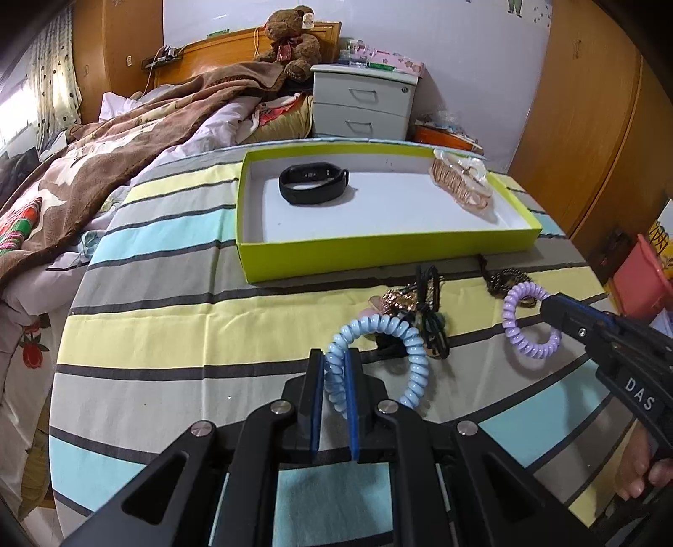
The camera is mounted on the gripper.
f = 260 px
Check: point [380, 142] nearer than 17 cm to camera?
no

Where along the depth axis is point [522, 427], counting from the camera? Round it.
11 cm

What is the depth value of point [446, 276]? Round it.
18 cm

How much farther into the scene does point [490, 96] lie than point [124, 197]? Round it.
51 cm

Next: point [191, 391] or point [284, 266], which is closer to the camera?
point [191, 391]

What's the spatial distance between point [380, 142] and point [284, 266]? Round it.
29 cm

